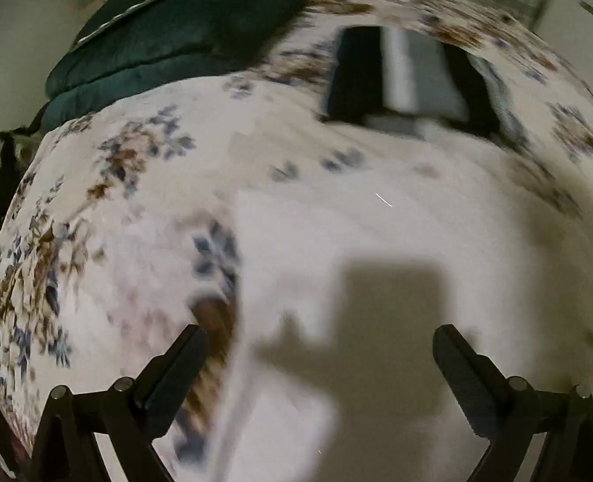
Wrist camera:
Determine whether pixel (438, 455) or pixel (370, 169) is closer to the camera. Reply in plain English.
Pixel (438, 455), it seems.

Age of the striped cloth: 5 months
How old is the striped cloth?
5 months

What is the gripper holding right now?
Nothing, it's empty

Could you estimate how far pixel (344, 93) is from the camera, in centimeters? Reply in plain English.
Estimated at 31.9 cm.

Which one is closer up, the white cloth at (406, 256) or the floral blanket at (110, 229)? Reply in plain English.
Going with the white cloth.

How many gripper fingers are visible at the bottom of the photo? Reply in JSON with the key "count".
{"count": 2}

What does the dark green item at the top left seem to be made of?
It seems to be made of a soft, velvety fabric.

